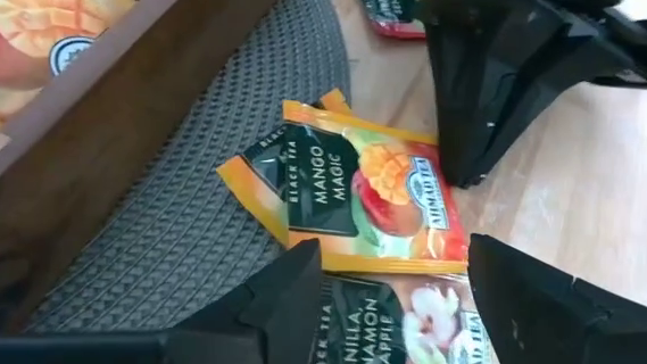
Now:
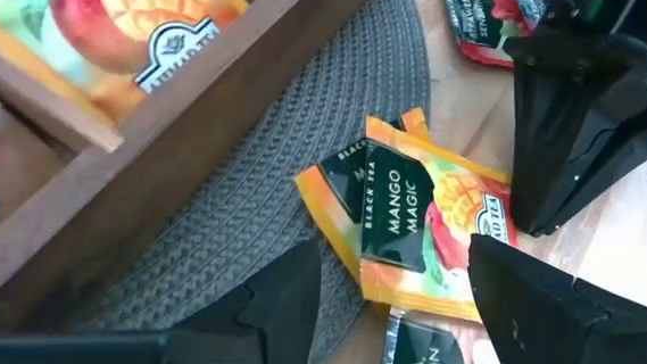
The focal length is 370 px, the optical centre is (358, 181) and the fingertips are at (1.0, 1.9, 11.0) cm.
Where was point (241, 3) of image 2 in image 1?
[132, 3]
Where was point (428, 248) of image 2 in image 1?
[358, 213]
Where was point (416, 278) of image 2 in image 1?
[349, 241]
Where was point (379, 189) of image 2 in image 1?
[302, 165]
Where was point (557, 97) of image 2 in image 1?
[465, 52]
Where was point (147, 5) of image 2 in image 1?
[42, 24]
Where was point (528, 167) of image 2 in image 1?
[449, 124]
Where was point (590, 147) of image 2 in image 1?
[497, 93]
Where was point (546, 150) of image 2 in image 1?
[459, 103]
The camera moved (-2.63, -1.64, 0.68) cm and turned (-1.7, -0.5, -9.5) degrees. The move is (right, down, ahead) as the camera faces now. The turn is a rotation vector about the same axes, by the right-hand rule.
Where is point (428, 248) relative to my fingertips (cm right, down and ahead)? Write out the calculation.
In image 1: (358, 213)
Lens distortion: small
Without the rotation = (358, 213) rotated by (1.7, 0.5, 9.5) degrees = (357, 202)
Disparity in x = 357 - 428 = -71 px
Pixels from centre = 357 - 358 = -1 px
Depth = (focal length * move right - pixels from centre * move ahead) / disparity = (370 * (-2.63) - (-1) * 0.68) / (-71) = (-973.1 - (-0.68)) / (-71) = -972.42 / (-71) = 13.7 cm
Right of the camera = (x - centre x) * depth / focal length = (428 - 358) * 13.7 / 370 = 2.6 cm
Down from the camera = (y - centre y) * depth / focal length = (248 - 181) * 13.7 / 370 = 2.5 cm
Offset = (right, down, depth) - fingertips = (2.6, 2.5, 13.7) - (1.0, 1.9, 11.0) = (1.6, 0.6, 2.7) cm
Between the fingers? no
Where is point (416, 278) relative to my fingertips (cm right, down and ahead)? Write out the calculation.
In image 1: (349, 241)
Lens distortion: small
Without the rotation = (349, 241) rotated by (1.7, 0.5, 9.5) degrees = (343, 228)
Disparity in x = 343 - 416 = -73 px
Pixels from centre = 343 - 358 = -15 px
Depth = (focal length * move right - pixels from centre * move ahead) / disparity = (370 * (-2.63) - (-15) * 0.68) / (-73) = (-973.1 - (-10.2)) / (-73) = -962.9 / (-73) = 13.2 cm
Right of the camera = (x - centre x) * depth / focal length = (416 - 358) * 13.2 / 370 = 2.1 cm
Down from the camera = (y - centre y) * depth / focal length = (278 - 181) * 13.2 / 370 = 3.5 cm
Offset = (right, down, depth) - fingertips = (2.1, 3.5, 13.2) - (1.0, 1.9, 11.0) = (1.1, 1.6, 2.2) cm
Between the fingers? no
